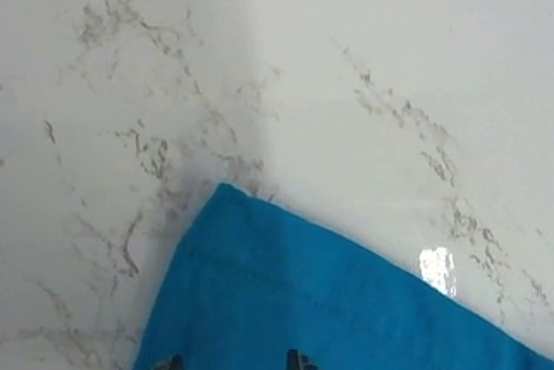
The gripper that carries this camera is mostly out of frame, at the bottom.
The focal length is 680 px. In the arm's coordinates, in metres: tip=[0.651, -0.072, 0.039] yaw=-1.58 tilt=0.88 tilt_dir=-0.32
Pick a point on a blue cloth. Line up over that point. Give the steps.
Blue cloth: pixel (260, 284)
Going straight down, the gripper lands at: (211, 358)
Error right in the picture ≈ 0.012 m
Error up in the picture ≈ 0.017 m
Picture right, in the arm's axes = (cos(yaw), sin(yaw)) = (cos(-1.58), sin(-1.58)) = (-0.009, -1.000)
Picture up, in the arm's axes = (-sin(yaw), cos(yaw)) = (1.000, -0.009)
Move = error right × picture right + error up × picture up = 0.012 × (-0.009, -1.000) + 0.017 × (1.000, -0.009) = (0.017, -0.012) m
New position = tip + move = (0.651, -0.072) + (0.017, -0.012) = (0.668, -0.084) m
Distance to move = √(0.017² + (-0.012)²) = 0.021 m
Lined up already (within 0.02 m)? 0.021 ≥ 0.02, so no
